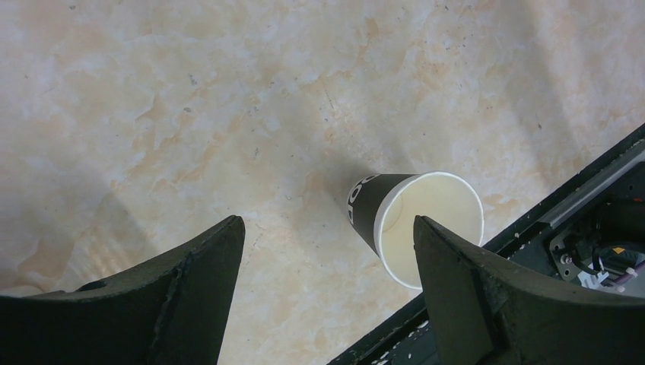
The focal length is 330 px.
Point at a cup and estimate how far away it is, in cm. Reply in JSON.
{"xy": [390, 198], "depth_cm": 23.1}
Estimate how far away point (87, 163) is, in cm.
26.7
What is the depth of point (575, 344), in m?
0.054
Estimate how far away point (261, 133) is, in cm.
30.3
